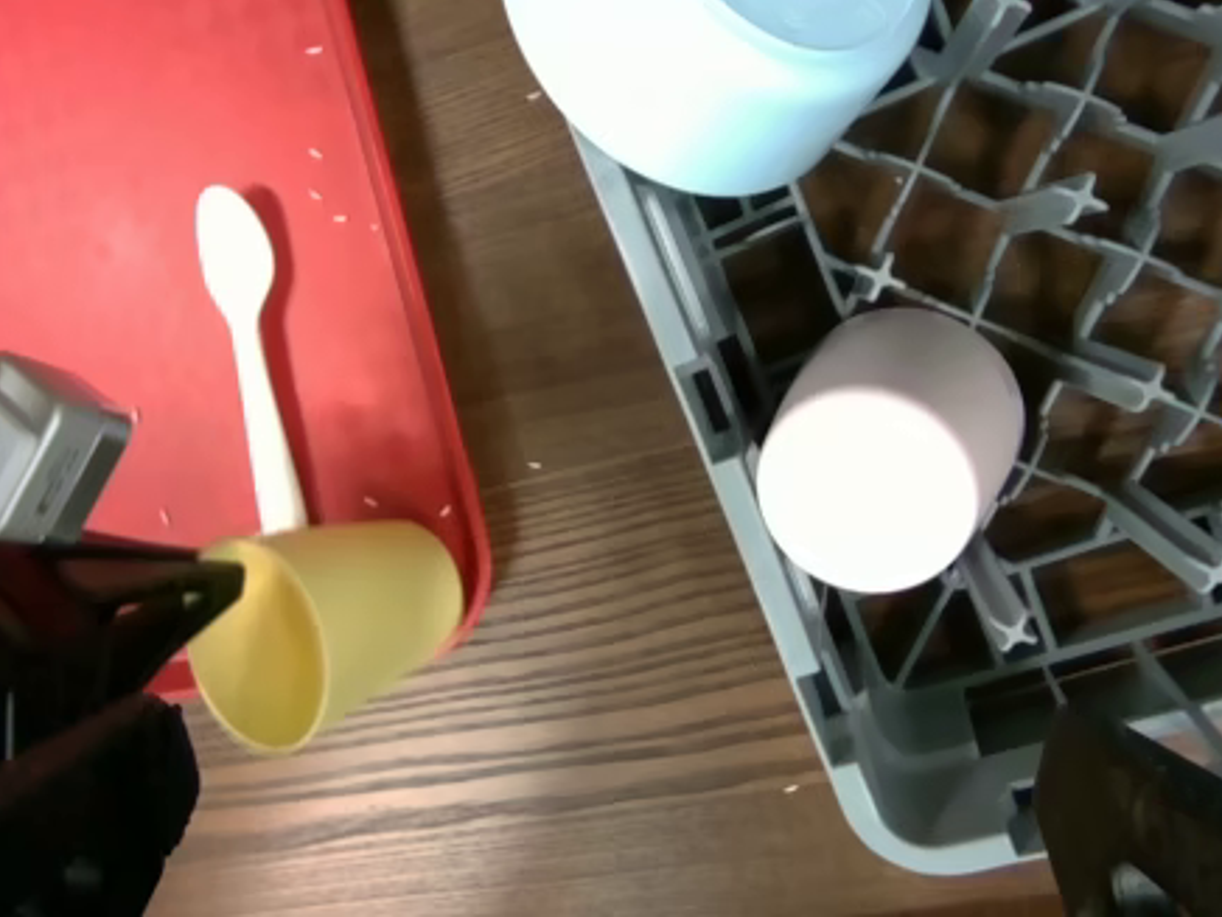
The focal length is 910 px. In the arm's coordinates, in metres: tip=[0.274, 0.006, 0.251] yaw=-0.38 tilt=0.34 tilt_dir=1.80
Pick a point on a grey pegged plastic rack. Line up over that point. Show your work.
Grey pegged plastic rack: pixel (1170, 164)
Going straight down, the gripper lands at: (725, 446)
Offset right in the image ≈ 0.133 m
Offset up in the image ≈ 0.084 m
Image right, in the arm's axes = (cos(yaw), sin(yaw)) = (cos(-0.38), sin(-0.38)) = (0.929, -0.371)
Image up, in the arm's axes = (-sin(yaw), cos(yaw)) = (0.371, 0.929)
Move = offset right × image right + offset up × image up = 0.133 × (0.929, -0.371) + 0.084 × (0.371, 0.929) = (0.155, 0.029) m
Target = tip + move = (0.274, 0.006) + (0.155, 0.029) = (0.429, 0.035) m
Length of the move = √(0.155² + 0.029²) = 0.158 m
Lined up before moving (within 0.02 m)? 0.158 ≥ 0.02, so no
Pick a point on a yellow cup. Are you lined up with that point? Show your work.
Yellow cup: pixel (343, 618)
Going straight down, the gripper lands at: (725, 446)
Offset right in the image ≈ -0.125 m
Offset up in the image ≈ -0.065 m
Image right, in the arm's axes = (cos(yaw), sin(yaw)) = (cos(-0.38), sin(-0.38)) = (0.929, -0.371)
Image up, in the arm's axes = (-sin(yaw), cos(yaw)) = (0.371, 0.929)
Move = offset right × image right + offset up × image up = -0.125 × (0.929, -0.371) + (-0.065) × (0.371, 0.929) = (-0.140, -0.014) m
Target = tip + move = (0.274, 0.006) + (-0.140, -0.014) = (0.134, -0.008) m
Length of the move = √((-0.140)² + (-0.014)²) = 0.141 m
Lined up (within 0.02 m)? 0.141 ≥ 0.02, so no
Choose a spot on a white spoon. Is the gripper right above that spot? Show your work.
White spoon: pixel (231, 231)
Going straight down, the gripper lands at: (725, 446)
Offset right in the image ≈ -0.209 m
Offset up in the image ≈ 0.065 m
Image right, in the arm's axes = (cos(yaw), sin(yaw)) = (cos(-0.38), sin(-0.38)) = (0.929, -0.371)
Image up, in the arm's axes = (-sin(yaw), cos(yaw)) = (0.371, 0.929)
Move = offset right × image right + offset up × image up = -0.209 × (0.929, -0.371) + 0.065 × (0.371, 0.929) = (-0.170, 0.138) m
Target = tip + move = (0.274, 0.006) + (-0.170, 0.138) = (0.104, 0.144) m
Length of the move = √((-0.170)² + 0.138²) = 0.219 m
Lined up (within 0.02 m)? 0.219 ≥ 0.02, so no
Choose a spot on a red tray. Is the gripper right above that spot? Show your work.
Red tray: pixel (26, 65)
Going straight down, the gripper lands at: (725, 446)
Offset right in the image ≈ -0.313 m
Offset up in the image ≈ 0.138 m
Image right, in the arm's axes = (cos(yaw), sin(yaw)) = (cos(-0.38), sin(-0.38)) = (0.929, -0.371)
Image up, in the arm's axes = (-sin(yaw), cos(yaw)) = (0.371, 0.929)
Move = offset right × image right + offset up × image up = -0.313 × (0.929, -0.371) + 0.138 × (0.371, 0.929) = (-0.240, 0.244) m
Target = tip + move = (0.274, 0.006) + (-0.240, 0.244) = (0.034, 0.250) m
Length of the move = √((-0.240)² + 0.244²) = 0.342 m
Lined up (within 0.02 m)? 0.342 ≥ 0.02, so no
